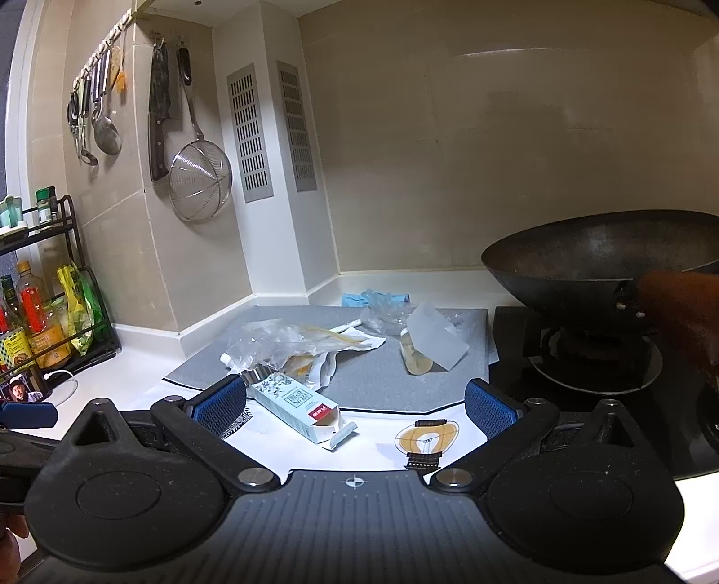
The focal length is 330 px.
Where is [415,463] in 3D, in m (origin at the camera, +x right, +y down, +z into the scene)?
(0.054, 0.144, 0.272)

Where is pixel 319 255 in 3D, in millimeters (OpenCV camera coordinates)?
(-78, -101, 735)

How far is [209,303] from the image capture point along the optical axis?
0.642 meters

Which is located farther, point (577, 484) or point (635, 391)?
point (635, 391)

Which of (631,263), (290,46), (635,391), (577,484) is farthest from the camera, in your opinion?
(290,46)

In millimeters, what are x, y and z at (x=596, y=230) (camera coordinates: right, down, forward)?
(395, -117, 438)

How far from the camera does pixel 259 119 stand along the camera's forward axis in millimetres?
603

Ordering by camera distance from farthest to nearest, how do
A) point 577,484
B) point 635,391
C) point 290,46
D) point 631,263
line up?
point 290,46 > point 631,263 > point 635,391 > point 577,484

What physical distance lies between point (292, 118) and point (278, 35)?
8.68 inches

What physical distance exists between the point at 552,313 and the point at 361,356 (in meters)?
0.282

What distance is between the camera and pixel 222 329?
650 mm

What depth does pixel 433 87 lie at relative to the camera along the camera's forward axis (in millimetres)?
576

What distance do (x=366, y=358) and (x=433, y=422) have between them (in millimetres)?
178

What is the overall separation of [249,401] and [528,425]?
405mm

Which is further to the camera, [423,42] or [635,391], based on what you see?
[423,42]

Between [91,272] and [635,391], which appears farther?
[91,272]

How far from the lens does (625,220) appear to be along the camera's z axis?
407mm

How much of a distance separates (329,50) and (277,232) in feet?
1.497

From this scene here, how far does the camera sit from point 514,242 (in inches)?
18.03

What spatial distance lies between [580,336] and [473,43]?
596 mm

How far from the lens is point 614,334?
0.795 ft

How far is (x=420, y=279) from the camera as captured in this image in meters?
0.711

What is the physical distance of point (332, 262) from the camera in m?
0.784
